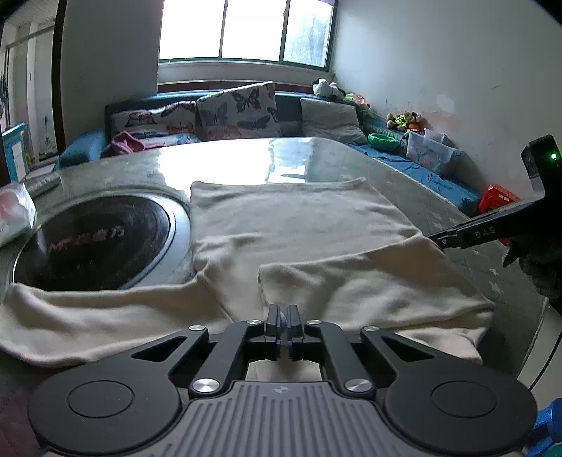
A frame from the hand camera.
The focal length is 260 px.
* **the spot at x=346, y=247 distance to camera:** 27.2 centimetres
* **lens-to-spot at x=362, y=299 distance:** 20.5 centimetres
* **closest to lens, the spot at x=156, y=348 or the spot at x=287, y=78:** the spot at x=156, y=348
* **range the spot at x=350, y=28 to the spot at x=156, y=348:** 328.1 centimetres
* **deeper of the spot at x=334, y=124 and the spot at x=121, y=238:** the spot at x=334, y=124
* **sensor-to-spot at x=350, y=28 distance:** 207.4 centimetres
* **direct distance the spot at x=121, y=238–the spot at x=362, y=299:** 26.2 centimetres
